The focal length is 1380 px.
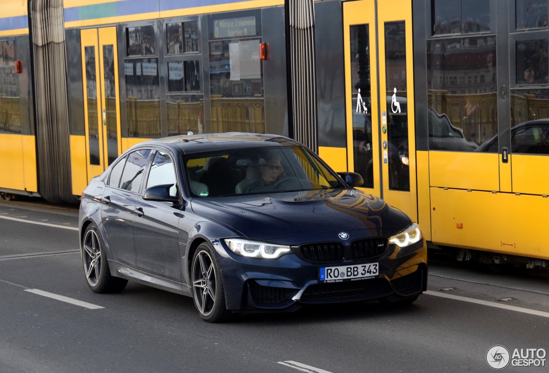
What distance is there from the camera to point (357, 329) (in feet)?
34.8

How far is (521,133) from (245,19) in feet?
19.8

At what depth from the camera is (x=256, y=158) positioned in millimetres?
12569

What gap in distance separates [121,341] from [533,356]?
126 inches

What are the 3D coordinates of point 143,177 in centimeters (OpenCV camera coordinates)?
(-125, -8, 1310)

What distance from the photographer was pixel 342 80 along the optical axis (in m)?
16.8

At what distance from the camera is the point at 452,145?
1461cm

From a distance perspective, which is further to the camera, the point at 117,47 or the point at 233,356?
the point at 117,47

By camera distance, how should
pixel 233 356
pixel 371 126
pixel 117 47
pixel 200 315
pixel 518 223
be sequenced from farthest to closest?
1. pixel 117 47
2. pixel 371 126
3. pixel 518 223
4. pixel 200 315
5. pixel 233 356

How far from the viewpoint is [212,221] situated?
36.2ft

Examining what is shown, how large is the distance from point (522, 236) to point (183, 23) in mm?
8176

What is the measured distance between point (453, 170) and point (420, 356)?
5.44 metres

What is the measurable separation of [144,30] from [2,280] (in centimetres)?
725

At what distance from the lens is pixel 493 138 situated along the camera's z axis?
45.6ft

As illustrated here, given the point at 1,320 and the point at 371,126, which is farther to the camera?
the point at 371,126

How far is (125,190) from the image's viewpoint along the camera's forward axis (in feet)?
43.8

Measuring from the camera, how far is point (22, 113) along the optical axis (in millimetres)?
26362

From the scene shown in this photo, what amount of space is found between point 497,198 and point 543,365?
199 inches

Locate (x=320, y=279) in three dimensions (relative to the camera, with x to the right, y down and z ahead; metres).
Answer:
(0.35, 0.71, 10.58)

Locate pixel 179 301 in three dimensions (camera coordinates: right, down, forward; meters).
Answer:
(-0.89, 1.08, 12.90)

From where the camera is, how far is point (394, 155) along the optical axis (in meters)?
15.7

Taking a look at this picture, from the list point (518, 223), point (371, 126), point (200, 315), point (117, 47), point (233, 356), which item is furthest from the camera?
point (117, 47)

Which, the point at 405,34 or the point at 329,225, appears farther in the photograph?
the point at 405,34
